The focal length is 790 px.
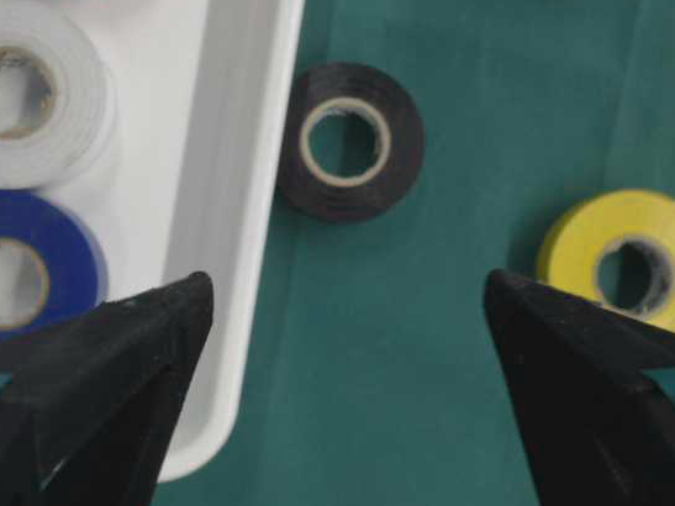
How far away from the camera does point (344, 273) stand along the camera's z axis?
0.343m

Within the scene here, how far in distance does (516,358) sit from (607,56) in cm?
25.1

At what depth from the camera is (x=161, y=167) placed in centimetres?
33.8

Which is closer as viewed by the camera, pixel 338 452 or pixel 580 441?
pixel 580 441

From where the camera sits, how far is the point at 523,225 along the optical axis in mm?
350

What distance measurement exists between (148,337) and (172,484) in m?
0.232

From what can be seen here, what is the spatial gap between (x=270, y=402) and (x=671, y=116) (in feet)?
0.725

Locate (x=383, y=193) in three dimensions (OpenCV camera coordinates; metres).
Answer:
(0.019, -0.025, 0.328)

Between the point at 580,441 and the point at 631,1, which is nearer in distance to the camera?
the point at 580,441

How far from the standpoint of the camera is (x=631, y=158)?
0.354 meters

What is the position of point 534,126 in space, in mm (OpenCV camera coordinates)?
(88, -56, 351)

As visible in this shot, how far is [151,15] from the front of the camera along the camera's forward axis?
1.111 ft

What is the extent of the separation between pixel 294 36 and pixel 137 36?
0.079m

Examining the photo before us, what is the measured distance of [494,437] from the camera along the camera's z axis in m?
0.347

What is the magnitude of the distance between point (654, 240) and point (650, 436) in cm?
26.2

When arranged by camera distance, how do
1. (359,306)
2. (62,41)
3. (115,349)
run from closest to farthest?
(115,349) < (62,41) < (359,306)

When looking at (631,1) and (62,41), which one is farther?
(631,1)

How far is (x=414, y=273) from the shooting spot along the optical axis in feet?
1.134

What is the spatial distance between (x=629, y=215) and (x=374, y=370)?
128mm

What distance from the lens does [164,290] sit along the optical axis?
0.476 ft

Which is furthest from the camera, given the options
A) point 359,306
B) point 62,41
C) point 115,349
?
point 359,306

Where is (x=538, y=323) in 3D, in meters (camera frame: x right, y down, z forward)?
(0.034, 0.012, 0.131)

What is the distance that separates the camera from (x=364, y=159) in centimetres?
34.2
